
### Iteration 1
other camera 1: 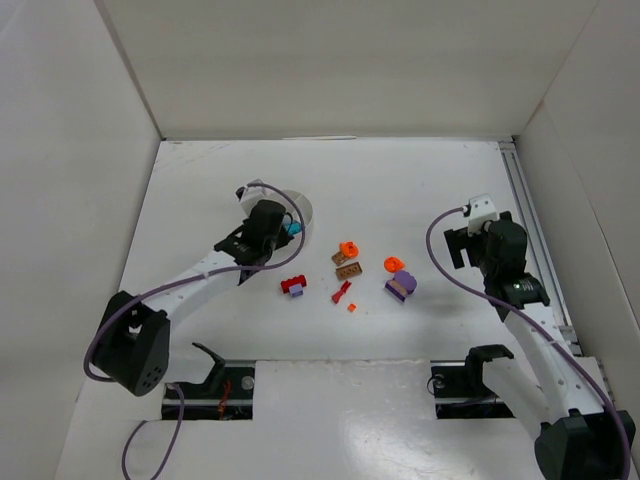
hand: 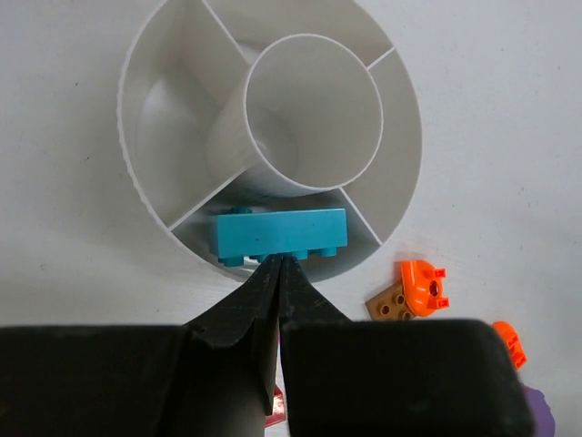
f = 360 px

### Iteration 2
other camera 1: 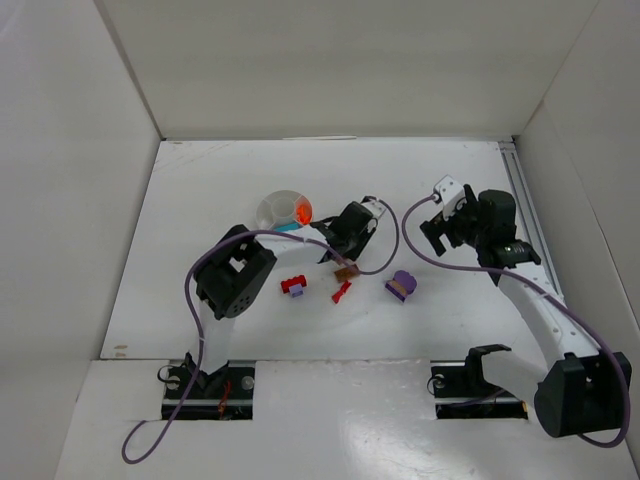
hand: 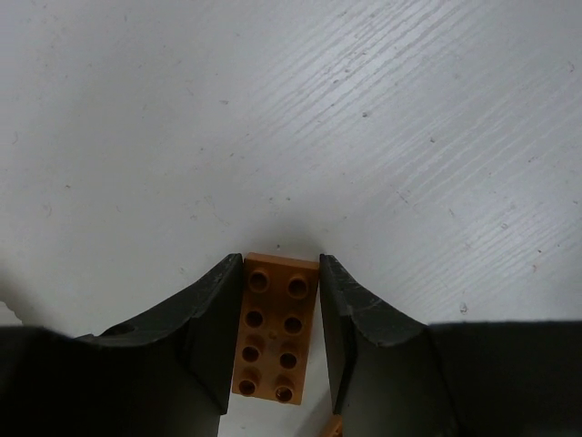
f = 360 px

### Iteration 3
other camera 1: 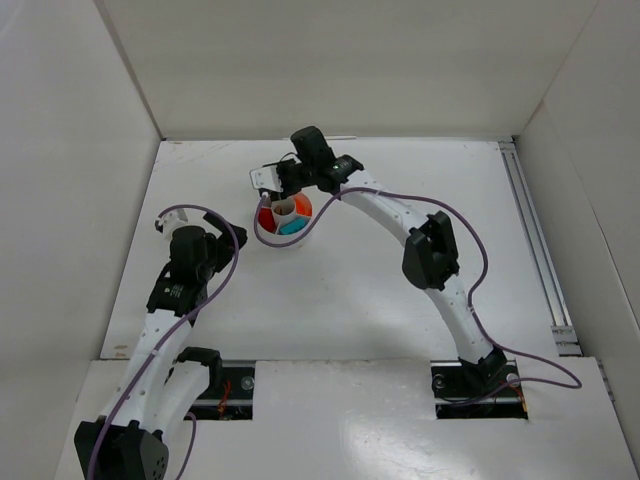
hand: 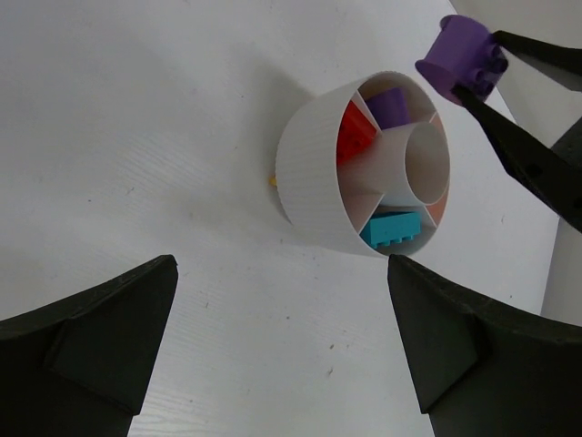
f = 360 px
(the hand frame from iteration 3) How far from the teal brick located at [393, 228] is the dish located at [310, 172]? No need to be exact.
8 centimetres.

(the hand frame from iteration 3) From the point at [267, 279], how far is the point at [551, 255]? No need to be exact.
74 centimetres.

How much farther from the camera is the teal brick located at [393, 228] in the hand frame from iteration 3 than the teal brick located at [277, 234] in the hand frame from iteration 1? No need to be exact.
12 centimetres.

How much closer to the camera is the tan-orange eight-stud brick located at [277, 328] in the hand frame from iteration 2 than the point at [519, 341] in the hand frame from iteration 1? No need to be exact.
21 centimetres.

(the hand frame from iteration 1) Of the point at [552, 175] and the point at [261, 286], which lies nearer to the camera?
The point at [261, 286].

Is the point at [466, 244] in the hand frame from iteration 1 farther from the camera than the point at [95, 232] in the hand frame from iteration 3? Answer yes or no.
Yes.

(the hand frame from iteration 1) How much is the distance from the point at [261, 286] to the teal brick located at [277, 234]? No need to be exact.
6 centimetres.

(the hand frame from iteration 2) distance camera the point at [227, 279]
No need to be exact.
11 centimetres.

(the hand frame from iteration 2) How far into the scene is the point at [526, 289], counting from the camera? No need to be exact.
15 centimetres.

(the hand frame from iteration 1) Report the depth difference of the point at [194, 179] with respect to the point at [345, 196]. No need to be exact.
6 centimetres.

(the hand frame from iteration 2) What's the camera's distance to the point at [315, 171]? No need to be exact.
15 centimetres.

